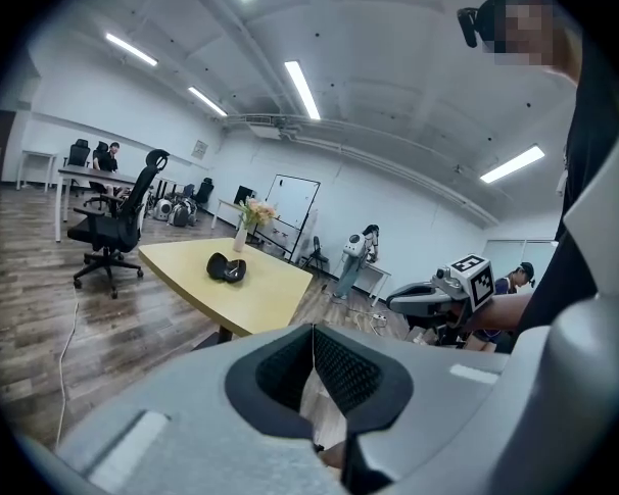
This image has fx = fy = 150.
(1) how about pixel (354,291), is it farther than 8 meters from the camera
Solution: no
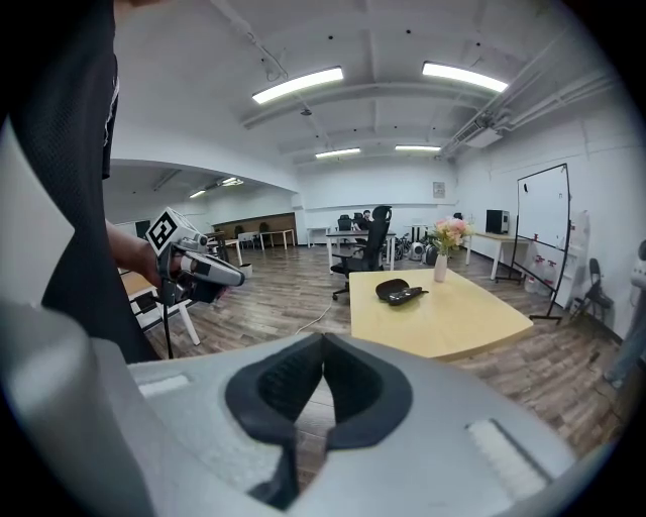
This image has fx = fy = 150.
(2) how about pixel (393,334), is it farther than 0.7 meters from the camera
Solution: no
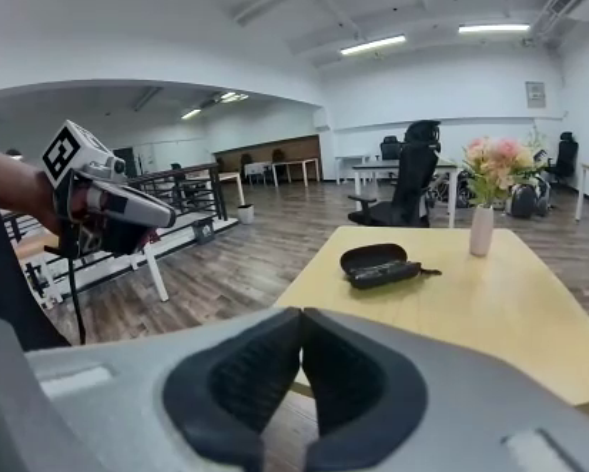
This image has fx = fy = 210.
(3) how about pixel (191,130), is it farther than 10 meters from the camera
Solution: no
